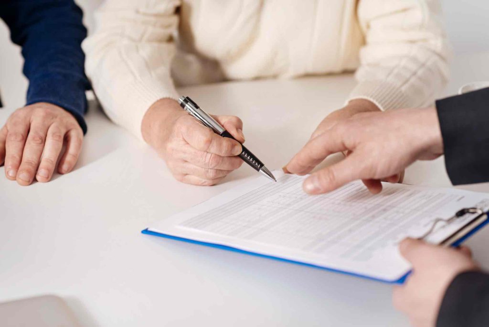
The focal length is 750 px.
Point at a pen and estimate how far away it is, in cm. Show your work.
Pixel: (223, 134)
Edges: (180, 97), (276, 180)
Size in pixels = √((276 - 180)² + (180 - 97)²) = 127 px
True size ≈ 15.0 cm
Depth = focal length × true size / size in pixels = 750 × 15.0 / 127 = 88.6 cm
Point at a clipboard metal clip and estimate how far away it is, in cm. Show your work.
Pixel: (451, 219)
Edges: (418, 237), (480, 208)
Size in pixels = √((480 - 418)² + (237 - 208)²) = 68 px
True size ≈ 6.5 cm
Depth = focal length × true size / size in pixels = 750 × 6.5 / 68 = 71.7 cm
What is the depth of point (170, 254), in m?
0.752
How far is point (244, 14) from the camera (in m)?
1.208
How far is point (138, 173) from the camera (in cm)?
94.4
